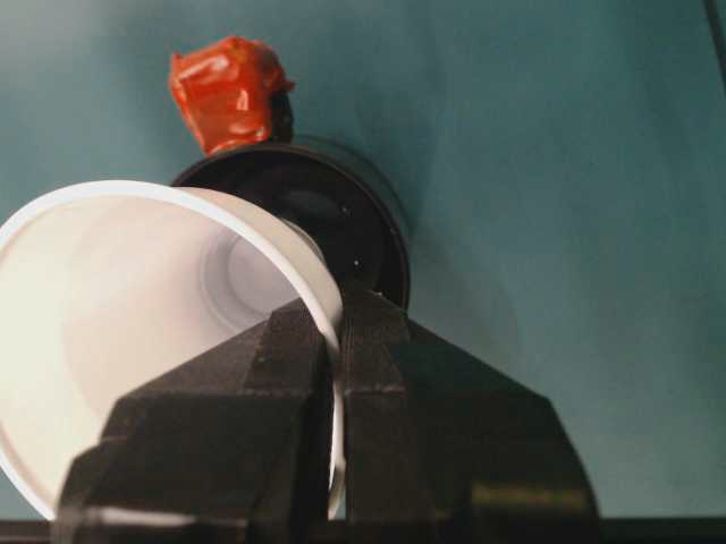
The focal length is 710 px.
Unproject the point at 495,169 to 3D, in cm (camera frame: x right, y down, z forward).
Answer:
(3.9, -4.5, 23.6)

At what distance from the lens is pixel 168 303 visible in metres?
0.16

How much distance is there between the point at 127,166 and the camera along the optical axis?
0.24 metres

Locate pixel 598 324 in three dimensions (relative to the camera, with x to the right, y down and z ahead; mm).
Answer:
(77, 7, 248)

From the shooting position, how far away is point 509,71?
0.751 ft

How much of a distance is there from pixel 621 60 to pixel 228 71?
5.13 inches

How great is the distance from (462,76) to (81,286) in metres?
0.14

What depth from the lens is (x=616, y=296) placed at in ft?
0.80

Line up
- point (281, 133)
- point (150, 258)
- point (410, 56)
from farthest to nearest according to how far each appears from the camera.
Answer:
point (410, 56), point (281, 133), point (150, 258)

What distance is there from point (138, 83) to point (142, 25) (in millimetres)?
18

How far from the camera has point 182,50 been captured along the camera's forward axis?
0.761 feet

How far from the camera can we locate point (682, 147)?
232mm

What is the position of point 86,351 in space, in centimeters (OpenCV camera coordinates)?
(-5.8, 0.9, 14.1)

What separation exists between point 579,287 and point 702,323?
0.05 metres

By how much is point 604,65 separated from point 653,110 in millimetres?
22

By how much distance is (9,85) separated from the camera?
0.24 metres

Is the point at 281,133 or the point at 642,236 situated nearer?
the point at 281,133

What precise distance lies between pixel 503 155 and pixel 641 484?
13.2 centimetres

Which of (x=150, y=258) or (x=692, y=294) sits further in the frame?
(x=692, y=294)

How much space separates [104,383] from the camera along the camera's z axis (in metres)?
0.14

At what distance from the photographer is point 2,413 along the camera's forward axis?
12.7cm

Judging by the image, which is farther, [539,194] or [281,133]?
[539,194]

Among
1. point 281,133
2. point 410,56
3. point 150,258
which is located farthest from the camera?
point 410,56
